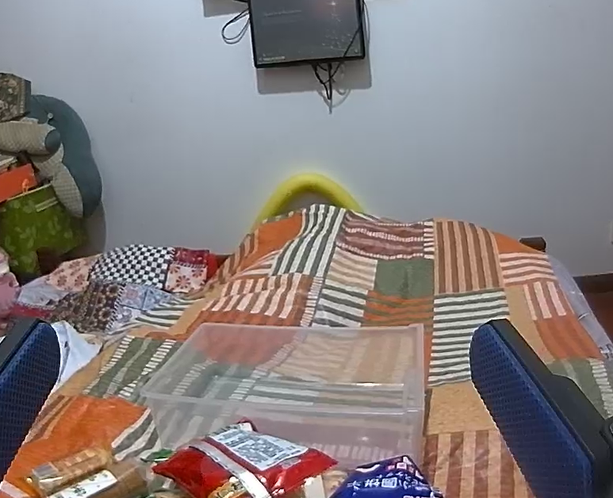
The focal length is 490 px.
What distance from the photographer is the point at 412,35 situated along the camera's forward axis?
5.158 feet

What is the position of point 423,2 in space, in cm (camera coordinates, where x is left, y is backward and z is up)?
(-42.4, -152.4, 84.1)

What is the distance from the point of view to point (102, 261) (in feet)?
4.299

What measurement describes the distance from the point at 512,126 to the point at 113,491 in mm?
1692

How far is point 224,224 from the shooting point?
6.342 feet

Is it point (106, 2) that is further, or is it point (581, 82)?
point (106, 2)

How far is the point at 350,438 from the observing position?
1.300 feet

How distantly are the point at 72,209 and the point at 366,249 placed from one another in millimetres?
1355

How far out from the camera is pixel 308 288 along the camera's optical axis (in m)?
0.828

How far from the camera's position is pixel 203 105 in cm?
177.8

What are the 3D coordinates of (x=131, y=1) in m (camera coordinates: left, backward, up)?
(0.683, -1.666, 0.963)

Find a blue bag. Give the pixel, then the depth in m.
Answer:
[388,492], 0.317 m

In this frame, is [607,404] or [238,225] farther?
[238,225]

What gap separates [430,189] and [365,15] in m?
0.668

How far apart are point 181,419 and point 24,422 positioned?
361mm

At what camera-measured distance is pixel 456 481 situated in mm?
382

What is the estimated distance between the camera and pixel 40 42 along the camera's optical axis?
1.774 metres

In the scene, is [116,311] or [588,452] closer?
[588,452]
